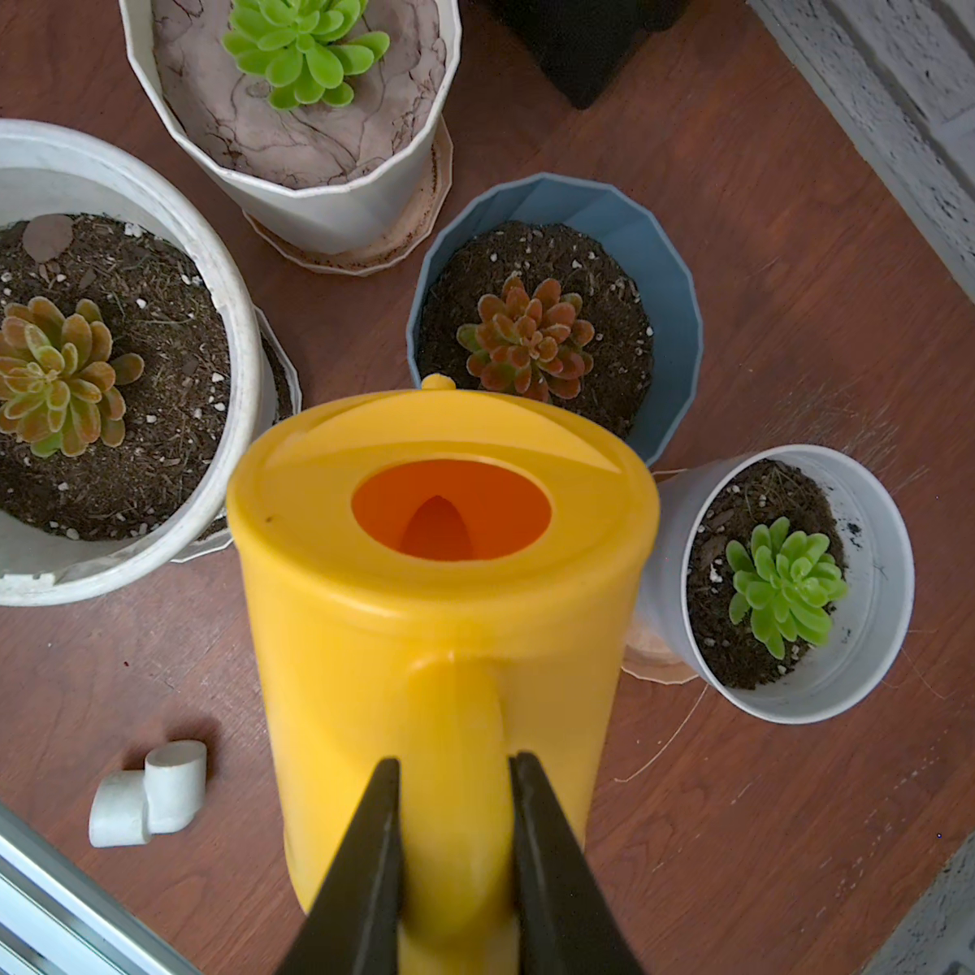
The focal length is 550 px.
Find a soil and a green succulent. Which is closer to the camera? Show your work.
Soil: at (543, 252), depth ≈ 28.3 cm
Green succulent: at (283, 42), depth ≈ 22.9 cm
Compare the depths: 22.9 < 28.3
Closer to the camera: green succulent
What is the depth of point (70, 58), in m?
0.331
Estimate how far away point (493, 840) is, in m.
0.061
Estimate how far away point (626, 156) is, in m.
0.379
